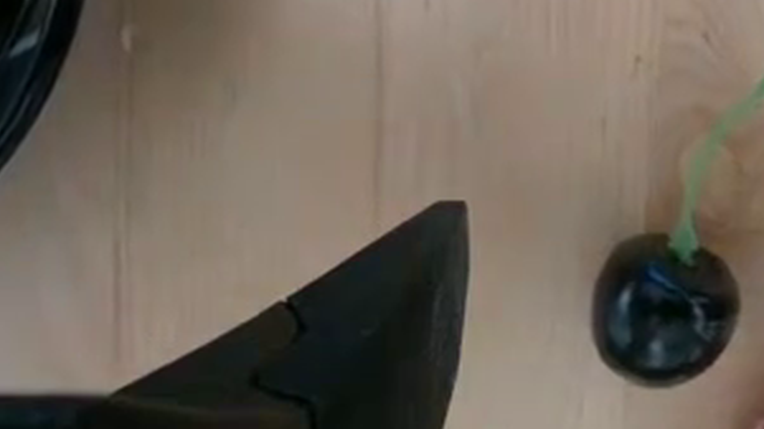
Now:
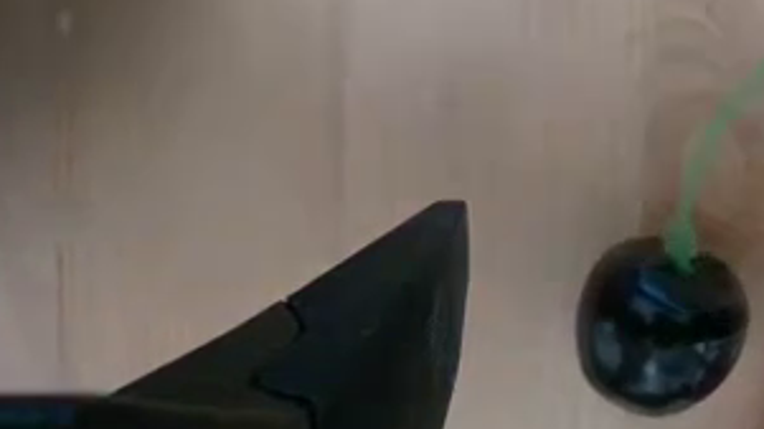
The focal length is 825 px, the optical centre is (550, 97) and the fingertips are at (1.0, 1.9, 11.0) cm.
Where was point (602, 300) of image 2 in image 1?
[615, 288]
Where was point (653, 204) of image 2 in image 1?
[655, 204]
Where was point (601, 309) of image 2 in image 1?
[613, 296]
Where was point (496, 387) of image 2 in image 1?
[508, 364]
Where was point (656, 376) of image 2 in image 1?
[660, 354]
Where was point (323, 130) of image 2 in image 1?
[363, 136]
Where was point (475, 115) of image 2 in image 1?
[502, 124]
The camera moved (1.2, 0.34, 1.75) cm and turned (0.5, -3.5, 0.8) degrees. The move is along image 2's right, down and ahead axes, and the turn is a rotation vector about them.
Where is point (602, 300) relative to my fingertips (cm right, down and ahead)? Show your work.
Same point in image 1: (615, 288)
Lens distortion: small
Corrected for the turn = (615, 288) rotated by (-0.5, 3.5, -0.8) degrees = (669, 296)
Disparity in x = 669 − 602 = 67 px
Pixels from centre = 669 − 550 = 119 px
Depth = (focal length × move right − pixels from centre × move ahead) ÷ disparity = (825 × 1.2 − 119 × 1.75) ÷ 67 = (990 − 208.25) ÷ 67 = 781.75 ÷ 67 = 11.7 cm
Right of the camera = (x − centre x) × depth ÷ focal length = (602 − 550) × 11.7 ÷ 825 = 0.7 cm
Down from the camera = (y − centre y) × depth ÷ focal length = (300 − 97) × 11.7 ÷ 825 = 2.9 cm
Offset = (right, down, depth) − fingertips = (0.7, 2.9, 11.7) − (1.0, 1.9, 11.0) = (-0.3, 1.0, 0.7) cm
If I closed now, would that point be between the fingertips? maybe
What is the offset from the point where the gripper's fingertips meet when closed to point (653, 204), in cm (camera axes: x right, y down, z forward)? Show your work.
Same point in image 1: (655, 204)
Lens distortion: small
Corrected for the turn = (655, 204) rotated by (-0.5, 3.5, -0.8) degrees = (708, 211)
Disparity in x = 708 − 653 = 55 px
Pixels from centre = 708 − 550 = 158 px
Depth = (focal length × move right − pixels from centre × move ahead) ÷ disparity = (825 × 1.2 − 158 × 1.75) ÷ 55 = (990 − 276.5) ÷ 55 = 713.5 ÷ 55 = 13.0 cm
Right of the camera = (x − centre x) × depth ÷ focal length = (653 − 550) × 13.0 ÷ 825 = 1.6 cm
Down from the camera = (y − centre y) × depth ÷ focal length = (204 − 97) × 13.0 ÷ 825 = 1.7 cm
Offset = (right, down, depth) − fingertips = (1.6, 1.7, 13.0) − (1.0, 1.9, 11.0) = (0.6, -0.2, 2.0) cm
If I closed now, would that point be between the fingertips? no
